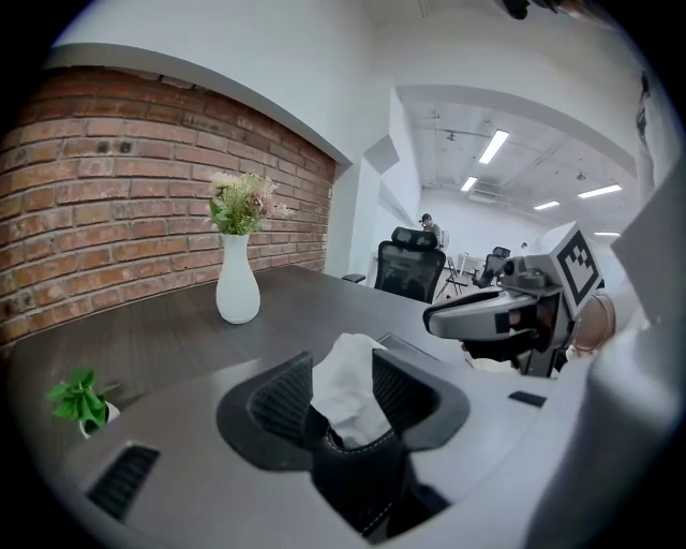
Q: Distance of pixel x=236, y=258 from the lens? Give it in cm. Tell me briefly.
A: Looks like 30.5 cm.
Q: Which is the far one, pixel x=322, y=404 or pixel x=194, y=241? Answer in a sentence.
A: My answer is pixel x=194, y=241.
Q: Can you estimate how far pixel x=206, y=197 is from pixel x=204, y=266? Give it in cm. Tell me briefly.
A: Looks like 23.8 cm.
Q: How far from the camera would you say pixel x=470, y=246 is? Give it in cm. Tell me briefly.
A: Close to 421.7 cm.
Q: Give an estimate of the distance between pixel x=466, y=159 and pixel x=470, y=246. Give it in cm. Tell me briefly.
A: Just about 259.5 cm.
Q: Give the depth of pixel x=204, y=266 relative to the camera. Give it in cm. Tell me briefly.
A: About 46.8 cm.
